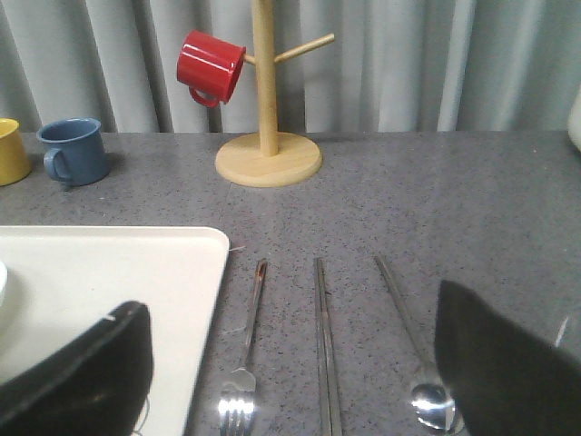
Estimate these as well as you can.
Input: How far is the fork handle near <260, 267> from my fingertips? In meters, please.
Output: The fingertips are 0.330 meters from the fork handle near <260, 267>.
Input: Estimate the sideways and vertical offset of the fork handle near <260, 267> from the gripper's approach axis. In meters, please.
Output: To line the gripper up with the fork handle near <260, 267> in its own frame, it should move 0.032 meters to the left and 0.141 meters down.
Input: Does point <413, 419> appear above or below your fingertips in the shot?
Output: Point <413, 419> appears below the fingertips in the shot.
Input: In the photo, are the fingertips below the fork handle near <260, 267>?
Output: Yes.
